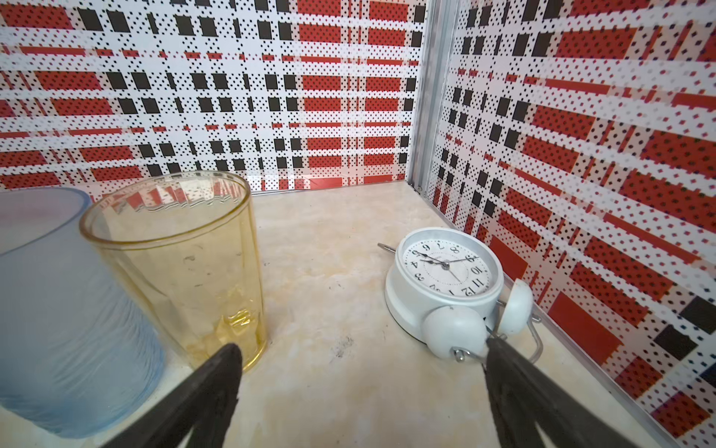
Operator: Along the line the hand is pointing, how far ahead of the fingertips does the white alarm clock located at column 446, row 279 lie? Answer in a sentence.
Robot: To be level with the white alarm clock located at column 446, row 279, the gripper must still advance 13.4 centimeters.
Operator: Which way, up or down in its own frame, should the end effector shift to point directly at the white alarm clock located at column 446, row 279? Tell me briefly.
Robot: You'd move down.
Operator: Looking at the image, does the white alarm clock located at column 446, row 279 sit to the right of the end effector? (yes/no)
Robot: Yes
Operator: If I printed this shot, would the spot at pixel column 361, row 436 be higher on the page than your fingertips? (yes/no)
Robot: No.
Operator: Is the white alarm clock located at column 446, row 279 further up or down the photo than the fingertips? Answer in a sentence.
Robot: The white alarm clock located at column 446, row 279 is further up in the photo.
